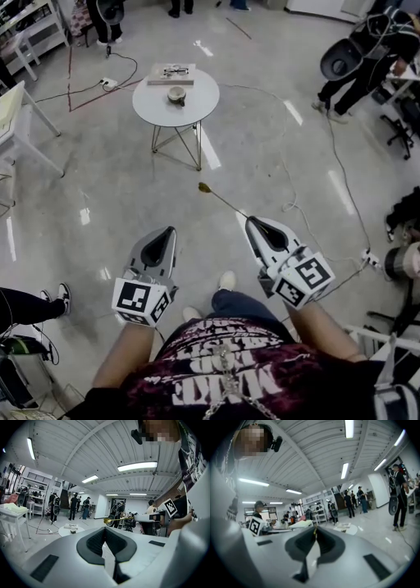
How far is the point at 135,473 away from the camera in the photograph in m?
1.80

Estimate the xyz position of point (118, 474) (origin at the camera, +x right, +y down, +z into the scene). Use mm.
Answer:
(739, -1454, 2248)

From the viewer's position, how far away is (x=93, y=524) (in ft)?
9.96

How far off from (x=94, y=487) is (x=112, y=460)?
318.2 cm

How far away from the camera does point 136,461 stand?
1.26 metres

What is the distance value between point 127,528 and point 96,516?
9.334 feet

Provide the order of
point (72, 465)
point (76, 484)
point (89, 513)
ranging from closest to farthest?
point (72, 465), point (76, 484), point (89, 513)

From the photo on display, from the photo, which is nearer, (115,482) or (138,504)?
(115,482)

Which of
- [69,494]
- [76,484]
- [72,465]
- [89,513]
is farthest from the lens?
[69,494]

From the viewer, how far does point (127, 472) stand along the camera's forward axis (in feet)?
6.29

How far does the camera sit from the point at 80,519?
3410 mm

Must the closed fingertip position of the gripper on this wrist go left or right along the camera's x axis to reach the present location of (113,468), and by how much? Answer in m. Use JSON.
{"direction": "right", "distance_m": 0.376}

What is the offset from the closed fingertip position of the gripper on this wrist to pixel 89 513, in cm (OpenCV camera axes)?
(-139.1, 88.2, 432.5)

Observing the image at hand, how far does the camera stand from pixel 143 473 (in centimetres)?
156.2

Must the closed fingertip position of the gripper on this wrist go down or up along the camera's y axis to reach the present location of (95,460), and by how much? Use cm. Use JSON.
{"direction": "up", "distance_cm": 174.9}

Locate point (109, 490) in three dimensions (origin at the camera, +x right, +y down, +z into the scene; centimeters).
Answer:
(46.7, -126.9, 474.4)

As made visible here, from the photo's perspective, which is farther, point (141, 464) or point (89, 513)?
point (89, 513)

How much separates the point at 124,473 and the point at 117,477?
0.36 m

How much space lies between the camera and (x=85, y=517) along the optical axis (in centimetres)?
369.4

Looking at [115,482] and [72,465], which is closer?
[72,465]

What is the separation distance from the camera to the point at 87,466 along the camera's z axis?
1.94 meters

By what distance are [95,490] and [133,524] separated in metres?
4.37

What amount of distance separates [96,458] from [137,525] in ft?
18.04

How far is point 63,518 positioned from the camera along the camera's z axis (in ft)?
8.98

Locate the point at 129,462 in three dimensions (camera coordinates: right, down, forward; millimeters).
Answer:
(950, -1497, 1400)

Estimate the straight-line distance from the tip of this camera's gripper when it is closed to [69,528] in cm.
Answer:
104.9

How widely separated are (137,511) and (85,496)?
19.949ft
